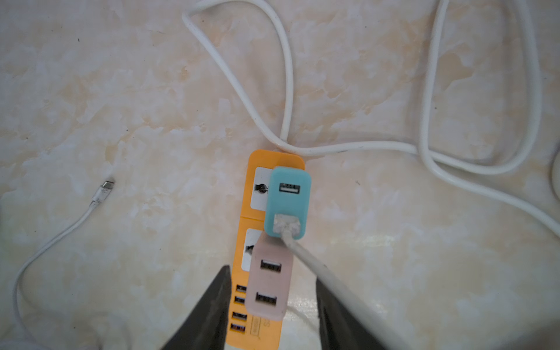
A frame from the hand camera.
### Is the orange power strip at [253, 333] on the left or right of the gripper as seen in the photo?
Left.

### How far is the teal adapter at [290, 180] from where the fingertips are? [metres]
0.05 m.

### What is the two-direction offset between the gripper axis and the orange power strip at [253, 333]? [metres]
Left: 0.02 m, then down: 0.09 m.

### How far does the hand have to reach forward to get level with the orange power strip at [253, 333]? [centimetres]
2 cm.

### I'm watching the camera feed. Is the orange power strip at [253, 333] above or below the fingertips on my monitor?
Below.

